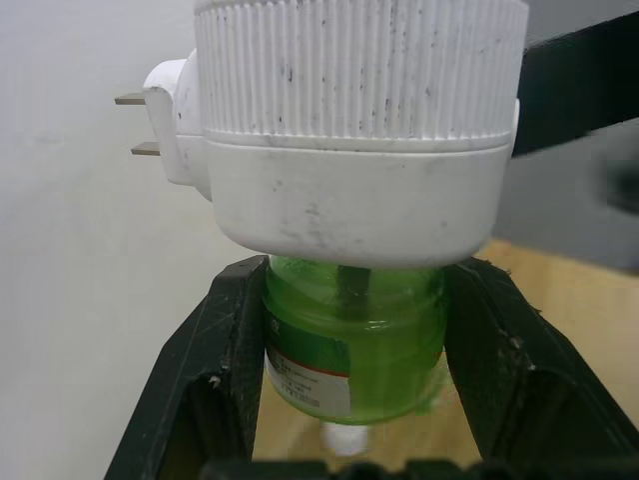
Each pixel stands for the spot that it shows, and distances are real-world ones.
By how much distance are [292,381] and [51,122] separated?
133mm

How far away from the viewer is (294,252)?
59 mm

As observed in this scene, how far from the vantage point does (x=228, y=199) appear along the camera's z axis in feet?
0.201

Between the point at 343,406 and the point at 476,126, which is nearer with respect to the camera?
the point at 476,126

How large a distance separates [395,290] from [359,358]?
0.014 meters

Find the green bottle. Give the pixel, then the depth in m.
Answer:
[351,345], 0.073 m

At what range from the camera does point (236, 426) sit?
0.064 meters

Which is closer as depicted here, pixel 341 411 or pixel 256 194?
pixel 256 194

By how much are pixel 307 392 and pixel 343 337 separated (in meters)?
0.016

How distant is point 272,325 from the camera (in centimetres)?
8.0

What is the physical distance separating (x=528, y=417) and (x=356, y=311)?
0.105 ft

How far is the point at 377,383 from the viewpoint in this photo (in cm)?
7.6

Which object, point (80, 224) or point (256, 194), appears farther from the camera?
point (80, 224)

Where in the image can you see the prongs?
(147, 149)

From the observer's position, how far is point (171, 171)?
0.083 m

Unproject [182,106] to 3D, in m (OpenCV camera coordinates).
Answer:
(-0.023, -0.022, 0.067)

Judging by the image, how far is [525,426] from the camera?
0.206ft

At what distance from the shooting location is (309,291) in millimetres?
75

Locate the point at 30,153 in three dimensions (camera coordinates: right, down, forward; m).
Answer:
(-0.104, -0.030, 0.140)
